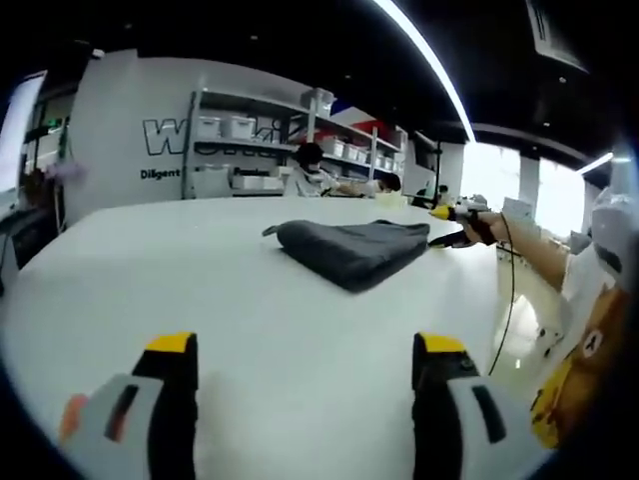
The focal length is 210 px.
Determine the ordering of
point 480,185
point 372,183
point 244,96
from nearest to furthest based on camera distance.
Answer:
point 244,96, point 372,183, point 480,185

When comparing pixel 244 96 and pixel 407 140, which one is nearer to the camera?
pixel 244 96

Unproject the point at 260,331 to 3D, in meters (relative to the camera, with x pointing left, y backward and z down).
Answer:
(0.053, -0.182, 0.085)

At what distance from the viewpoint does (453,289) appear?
28.5cm

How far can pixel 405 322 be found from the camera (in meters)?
0.209

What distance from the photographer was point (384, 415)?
0.101 metres

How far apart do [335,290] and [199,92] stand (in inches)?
93.98

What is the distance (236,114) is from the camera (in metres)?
2.441

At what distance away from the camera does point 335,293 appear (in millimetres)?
265

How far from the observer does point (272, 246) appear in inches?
16.33

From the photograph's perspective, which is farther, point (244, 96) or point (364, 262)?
point (244, 96)

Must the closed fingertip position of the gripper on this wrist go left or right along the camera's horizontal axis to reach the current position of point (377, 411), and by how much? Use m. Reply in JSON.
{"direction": "right", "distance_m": 0.046}

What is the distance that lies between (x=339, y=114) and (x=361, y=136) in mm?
806

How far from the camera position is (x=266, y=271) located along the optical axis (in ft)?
1.009

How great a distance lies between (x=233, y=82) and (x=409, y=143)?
200.14 inches

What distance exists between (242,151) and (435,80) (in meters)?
3.767

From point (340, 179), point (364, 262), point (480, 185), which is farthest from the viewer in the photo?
point (480, 185)

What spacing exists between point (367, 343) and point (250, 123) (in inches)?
96.19

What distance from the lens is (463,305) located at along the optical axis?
0.238 m

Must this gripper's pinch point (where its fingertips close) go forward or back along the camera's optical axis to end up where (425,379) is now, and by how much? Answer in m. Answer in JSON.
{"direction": "back", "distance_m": 0.065}

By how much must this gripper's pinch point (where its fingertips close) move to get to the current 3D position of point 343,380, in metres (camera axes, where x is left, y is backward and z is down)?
(-0.024, -0.011, 0.056)

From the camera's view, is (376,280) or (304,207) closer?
(376,280)

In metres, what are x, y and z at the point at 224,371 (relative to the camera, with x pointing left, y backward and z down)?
(0.070, -0.128, 0.100)

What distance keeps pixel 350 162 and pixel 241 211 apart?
332.8 centimetres

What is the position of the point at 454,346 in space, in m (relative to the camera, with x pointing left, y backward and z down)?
(-0.064, -0.072, 0.048)

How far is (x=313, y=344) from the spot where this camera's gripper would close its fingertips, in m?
0.065

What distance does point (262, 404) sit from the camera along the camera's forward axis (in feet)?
0.350
